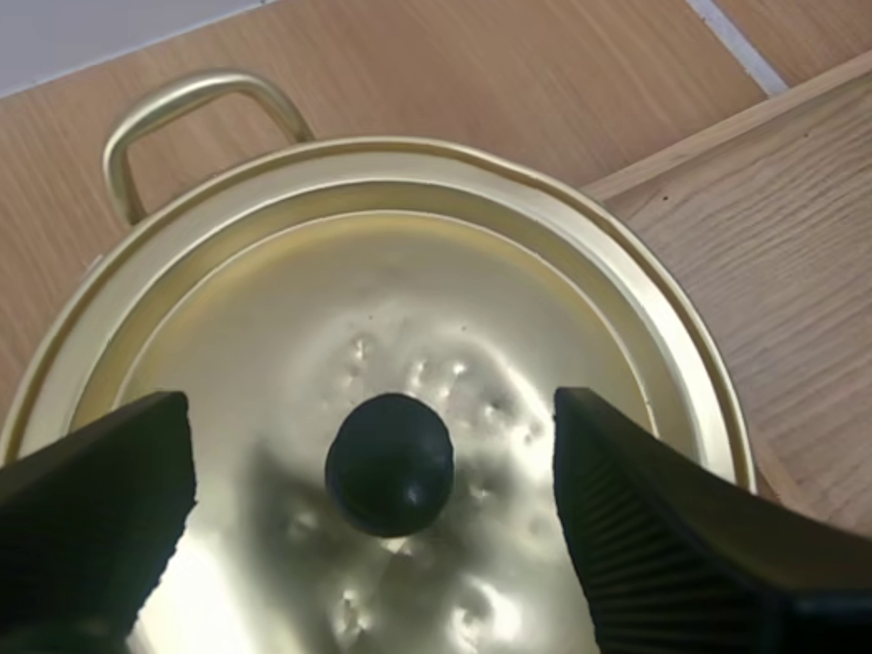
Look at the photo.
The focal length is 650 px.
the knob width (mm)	25
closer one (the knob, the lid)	knob
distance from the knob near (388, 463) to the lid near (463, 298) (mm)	53
